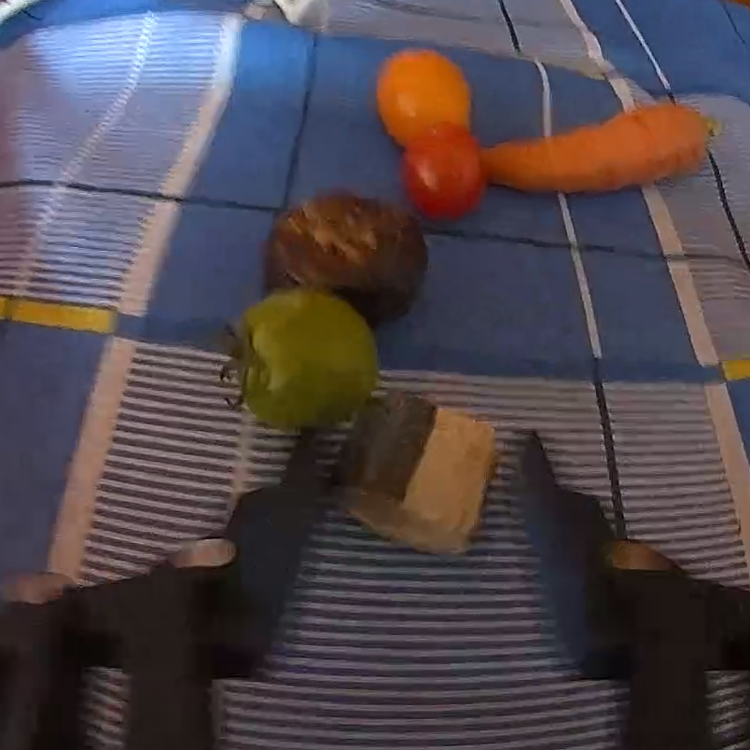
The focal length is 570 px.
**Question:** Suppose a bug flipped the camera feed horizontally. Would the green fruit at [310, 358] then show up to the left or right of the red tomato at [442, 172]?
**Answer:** Right.

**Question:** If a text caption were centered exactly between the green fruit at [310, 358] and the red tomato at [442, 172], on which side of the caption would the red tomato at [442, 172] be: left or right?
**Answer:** Right.

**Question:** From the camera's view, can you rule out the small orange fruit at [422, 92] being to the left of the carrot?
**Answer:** No.

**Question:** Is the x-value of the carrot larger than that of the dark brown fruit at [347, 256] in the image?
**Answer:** Yes.

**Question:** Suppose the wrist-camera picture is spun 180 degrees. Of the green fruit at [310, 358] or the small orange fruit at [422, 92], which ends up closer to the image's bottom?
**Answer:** The small orange fruit.

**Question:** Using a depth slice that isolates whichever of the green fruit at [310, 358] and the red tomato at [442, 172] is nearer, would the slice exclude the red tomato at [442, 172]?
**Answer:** Yes.

